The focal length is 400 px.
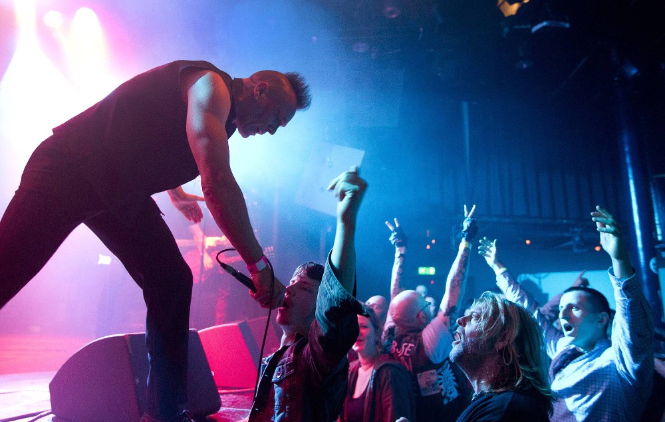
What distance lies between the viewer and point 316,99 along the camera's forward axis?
7262 millimetres

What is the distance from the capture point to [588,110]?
32.7 feet

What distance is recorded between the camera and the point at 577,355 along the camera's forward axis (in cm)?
253

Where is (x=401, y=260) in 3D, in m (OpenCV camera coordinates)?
(0.72, 0.52, 4.21)

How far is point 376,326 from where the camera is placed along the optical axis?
285cm

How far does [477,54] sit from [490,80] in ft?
4.66

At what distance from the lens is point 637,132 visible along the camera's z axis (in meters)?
6.71

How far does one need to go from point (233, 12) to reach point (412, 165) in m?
5.39

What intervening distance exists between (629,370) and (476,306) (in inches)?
40.6

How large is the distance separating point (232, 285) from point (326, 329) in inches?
266

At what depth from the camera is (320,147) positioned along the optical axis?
25.5 ft

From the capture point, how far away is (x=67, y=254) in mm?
11227

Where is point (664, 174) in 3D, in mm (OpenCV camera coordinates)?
(7094, -781, 8570)

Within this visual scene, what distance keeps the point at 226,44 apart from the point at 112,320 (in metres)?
6.42

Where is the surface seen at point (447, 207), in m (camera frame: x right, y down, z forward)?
(2.67, -0.08, 9.29)

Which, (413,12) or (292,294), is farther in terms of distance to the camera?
(413,12)

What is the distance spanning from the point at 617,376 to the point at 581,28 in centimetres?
583

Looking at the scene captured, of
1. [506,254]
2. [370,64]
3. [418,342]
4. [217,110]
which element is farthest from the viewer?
[506,254]

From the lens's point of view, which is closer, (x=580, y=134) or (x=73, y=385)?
(x=73, y=385)

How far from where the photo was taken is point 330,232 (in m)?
8.10

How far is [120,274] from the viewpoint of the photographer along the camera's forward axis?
29.6 feet

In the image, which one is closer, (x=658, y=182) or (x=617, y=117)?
(x=617, y=117)

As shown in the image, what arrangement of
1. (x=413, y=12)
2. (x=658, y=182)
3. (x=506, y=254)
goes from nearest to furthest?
1. (x=413, y=12)
2. (x=658, y=182)
3. (x=506, y=254)
